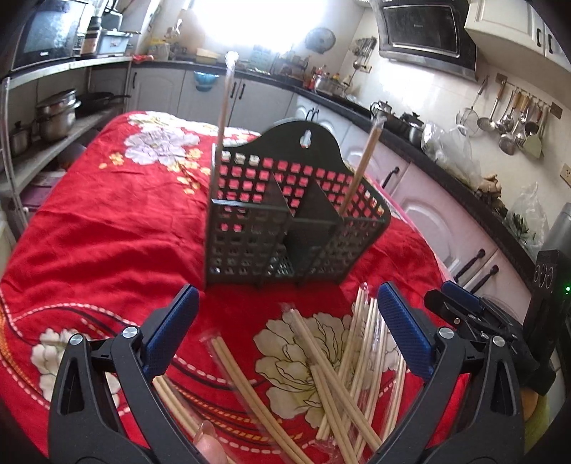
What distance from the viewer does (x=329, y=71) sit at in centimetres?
177.1

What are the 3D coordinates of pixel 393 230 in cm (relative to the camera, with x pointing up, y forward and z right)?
(-0.6, 41.1, 22.1)

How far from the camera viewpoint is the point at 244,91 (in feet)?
4.39

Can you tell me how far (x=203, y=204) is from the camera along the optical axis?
0.980 feet

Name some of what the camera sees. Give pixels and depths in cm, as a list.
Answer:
- dark perforated utensil caddy [285,221]: 17.4 cm
- red floral tablecloth [106,221]: 20.2 cm

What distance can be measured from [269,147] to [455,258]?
55.3 centimetres

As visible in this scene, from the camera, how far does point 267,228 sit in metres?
0.18

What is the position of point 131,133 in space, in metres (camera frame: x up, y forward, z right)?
(0.207, 0.365, -0.337)

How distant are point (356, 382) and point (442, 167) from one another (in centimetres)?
60.5

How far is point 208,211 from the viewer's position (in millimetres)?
150

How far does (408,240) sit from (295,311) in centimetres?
30.4

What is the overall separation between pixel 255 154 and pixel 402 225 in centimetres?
40.1

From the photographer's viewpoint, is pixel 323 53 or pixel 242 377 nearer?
pixel 242 377

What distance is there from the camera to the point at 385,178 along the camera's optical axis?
2.306 ft

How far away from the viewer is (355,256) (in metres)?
0.24

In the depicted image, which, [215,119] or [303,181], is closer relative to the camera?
[303,181]

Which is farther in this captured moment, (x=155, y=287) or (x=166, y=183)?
(x=166, y=183)

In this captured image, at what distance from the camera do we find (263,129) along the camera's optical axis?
5.214 ft
